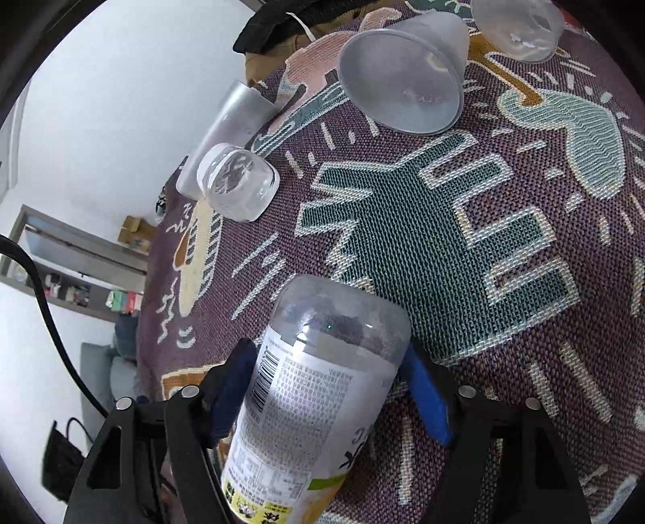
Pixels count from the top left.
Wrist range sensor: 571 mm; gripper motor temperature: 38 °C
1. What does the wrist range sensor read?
571 mm
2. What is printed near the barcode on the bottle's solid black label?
The bottle's label is mostly white rather than solid black, and there is small printed text near the barcode.
3. How do the cup at pixel <410, 84> and the surface at <239, 444> compare, which is closer to the camera?
surface at <239, 444>
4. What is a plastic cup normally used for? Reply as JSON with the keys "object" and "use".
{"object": "plastic cup", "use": "holding drinks"}
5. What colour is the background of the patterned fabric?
The fabric's background is dark purple.
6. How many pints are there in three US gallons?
There are 24 US pints in three US gallons.
